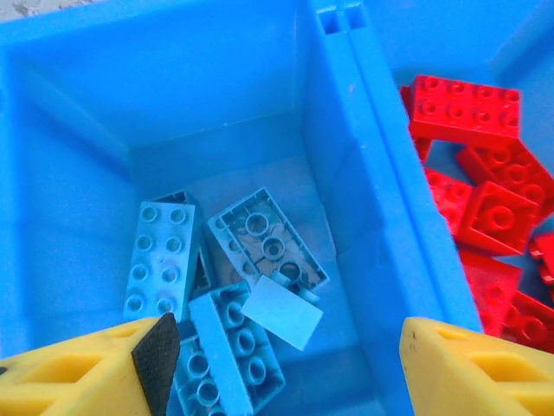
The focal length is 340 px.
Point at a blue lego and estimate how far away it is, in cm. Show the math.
Position in the image: (245, 370)
Edges: (208, 360), (267, 340)
Apparent size = √((267 - 208)² + (360 - 340)²) = 62 px
Actual size ≈ 3.5 cm
Depth = focal length · actual size / apparent size = 340 · 3.5 / 62 = 19.2 cm
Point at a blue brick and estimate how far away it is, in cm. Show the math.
Position in the image: (164, 259)
Edges: (131, 257), (196, 267)
Apparent size = √((196 - 131)² + (267 - 257)²) = 66 px
Actual size ≈ 3.5 cm
Depth = focal length · actual size / apparent size = 340 · 3.5 / 66 = 18.0 cm
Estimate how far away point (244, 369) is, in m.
0.18
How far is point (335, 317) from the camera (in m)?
0.22
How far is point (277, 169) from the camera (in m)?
0.24
